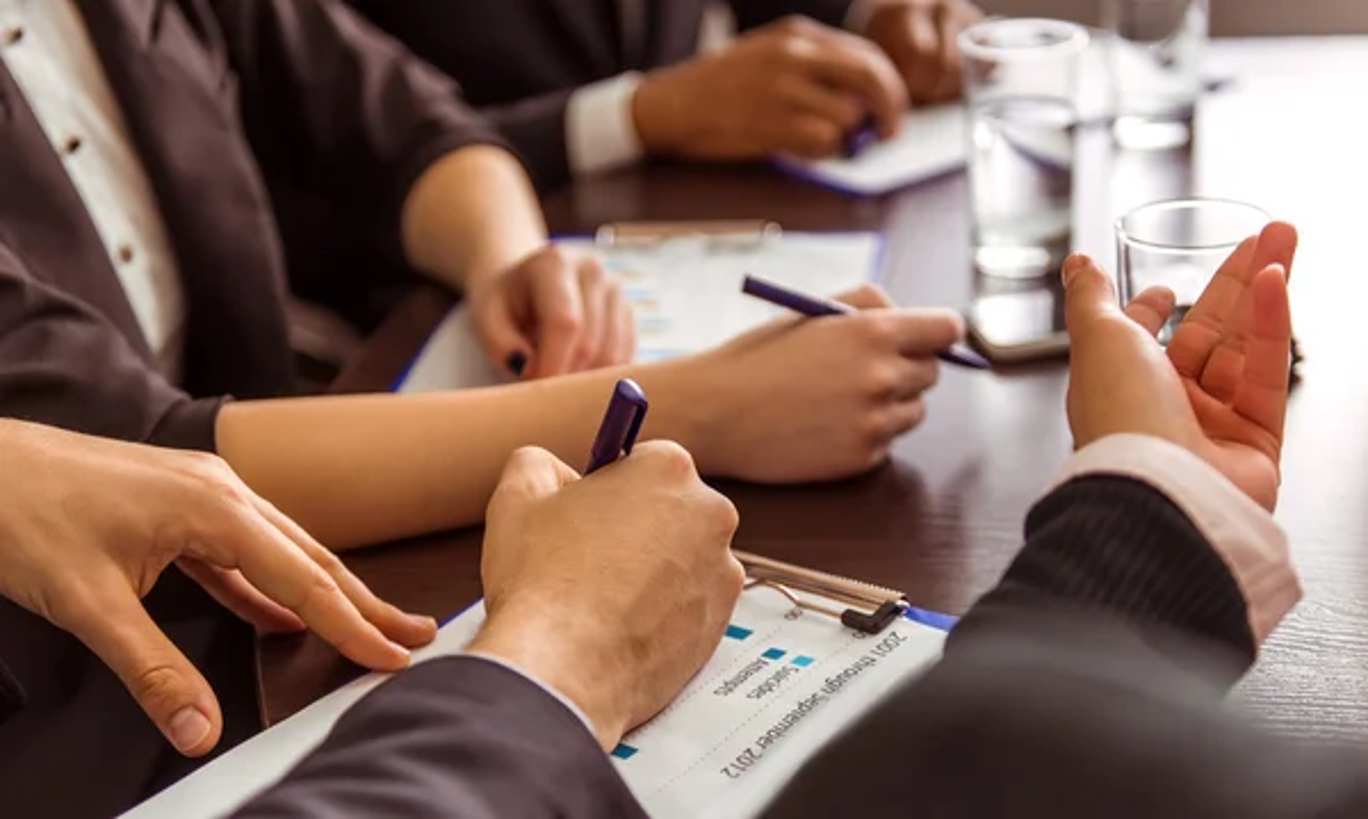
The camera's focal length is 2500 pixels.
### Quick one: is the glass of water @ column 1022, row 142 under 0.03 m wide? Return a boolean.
False

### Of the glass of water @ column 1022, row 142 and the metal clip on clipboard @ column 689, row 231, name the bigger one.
Going by longest dimension, the larger of the glass of water @ column 1022, row 142 and the metal clip on clipboard @ column 689, row 231 is the glass of water.

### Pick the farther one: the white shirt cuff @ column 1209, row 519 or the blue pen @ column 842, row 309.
Comparing how far the white shirt cuff @ column 1209, row 519 and the blue pen @ column 842, row 309 are from the camera, the farther is the blue pen.

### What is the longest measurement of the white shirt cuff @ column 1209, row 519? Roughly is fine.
The length of the white shirt cuff @ column 1209, row 519 is about 0.1 m.

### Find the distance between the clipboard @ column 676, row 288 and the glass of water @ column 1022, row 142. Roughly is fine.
The 3D distance between the clipboard @ column 676, row 288 and the glass of water @ column 1022, row 142 comes to 0.2 m.

